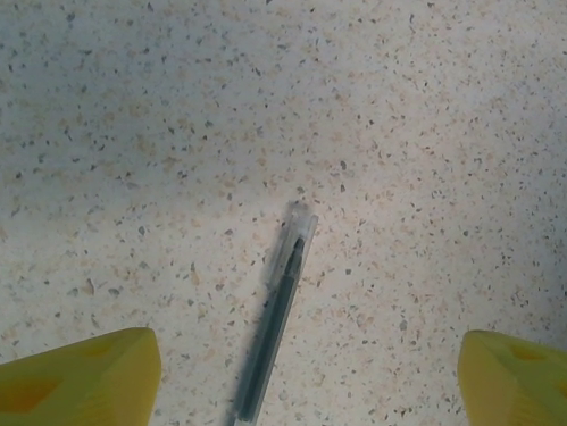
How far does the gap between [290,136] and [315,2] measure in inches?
3.05

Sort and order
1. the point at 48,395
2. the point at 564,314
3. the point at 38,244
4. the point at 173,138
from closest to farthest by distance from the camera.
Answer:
the point at 48,395, the point at 38,244, the point at 173,138, the point at 564,314

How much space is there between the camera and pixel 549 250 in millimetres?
254

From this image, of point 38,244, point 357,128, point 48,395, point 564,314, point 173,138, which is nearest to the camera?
point 48,395

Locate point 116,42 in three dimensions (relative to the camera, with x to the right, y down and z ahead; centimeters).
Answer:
(-7.3, -7.5, 19.2)

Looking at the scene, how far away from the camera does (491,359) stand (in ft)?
0.254

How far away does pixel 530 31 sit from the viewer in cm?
27.8

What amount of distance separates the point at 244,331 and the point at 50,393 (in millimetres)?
125

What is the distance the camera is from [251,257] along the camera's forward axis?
0.198 m

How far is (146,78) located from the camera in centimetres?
19.4

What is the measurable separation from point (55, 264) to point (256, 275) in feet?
0.262

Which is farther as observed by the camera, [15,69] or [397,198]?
[397,198]

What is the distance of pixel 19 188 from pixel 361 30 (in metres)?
0.181

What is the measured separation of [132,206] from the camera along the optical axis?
185mm

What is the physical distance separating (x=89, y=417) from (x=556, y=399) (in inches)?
2.72

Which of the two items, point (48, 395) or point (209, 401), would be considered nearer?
point (48, 395)

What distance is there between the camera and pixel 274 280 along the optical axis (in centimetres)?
20.0

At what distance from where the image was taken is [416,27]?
0.811ft

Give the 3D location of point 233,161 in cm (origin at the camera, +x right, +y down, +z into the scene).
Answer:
(-2.3, -2.3, 20.1)

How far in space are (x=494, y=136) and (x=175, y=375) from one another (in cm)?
21.3

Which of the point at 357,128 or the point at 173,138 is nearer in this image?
the point at 173,138

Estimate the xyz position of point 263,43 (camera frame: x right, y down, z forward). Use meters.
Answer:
(-0.010, -0.084, 0.215)

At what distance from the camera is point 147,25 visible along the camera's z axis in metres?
0.198
